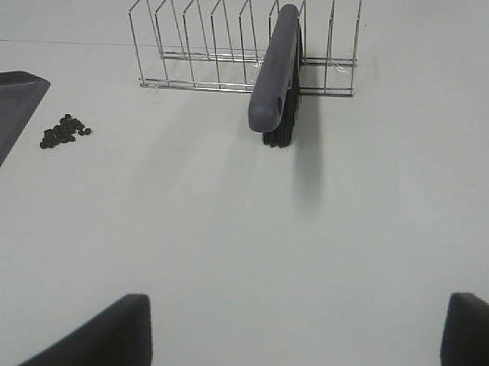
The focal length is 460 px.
Operator: Does the extended centerline of the gripper come within 1 centimetre of the brush at <275, 96>? (yes/no)
Robot: no
